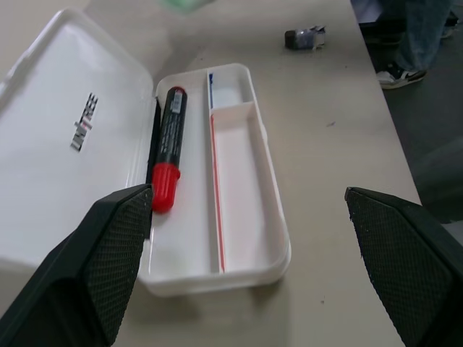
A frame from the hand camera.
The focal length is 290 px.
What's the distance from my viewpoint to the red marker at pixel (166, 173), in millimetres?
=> 196 mm
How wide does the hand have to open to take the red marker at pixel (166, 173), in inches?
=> 0.6 in
